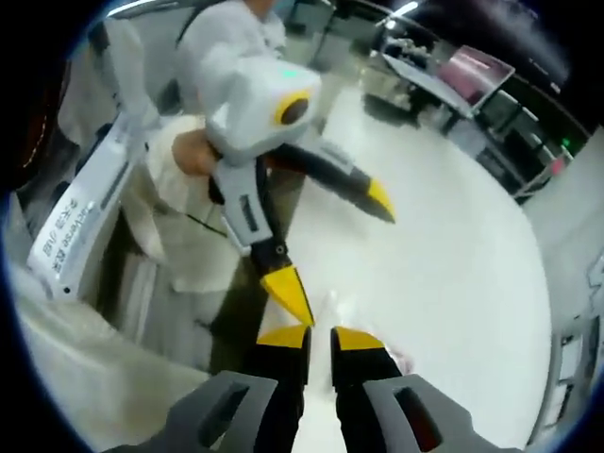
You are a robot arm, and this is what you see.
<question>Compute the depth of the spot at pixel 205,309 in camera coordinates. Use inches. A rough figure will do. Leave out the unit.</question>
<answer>10</answer>
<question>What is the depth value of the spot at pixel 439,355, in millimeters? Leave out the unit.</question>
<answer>175</answer>
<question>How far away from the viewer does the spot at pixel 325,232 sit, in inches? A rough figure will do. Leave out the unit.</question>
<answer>8</answer>
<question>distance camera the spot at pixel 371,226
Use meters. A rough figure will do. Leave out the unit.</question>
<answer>0.23</answer>
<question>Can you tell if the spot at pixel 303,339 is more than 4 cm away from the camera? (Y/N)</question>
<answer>Y</answer>
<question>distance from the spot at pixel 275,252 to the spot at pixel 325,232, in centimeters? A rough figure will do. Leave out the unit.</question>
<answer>9</answer>
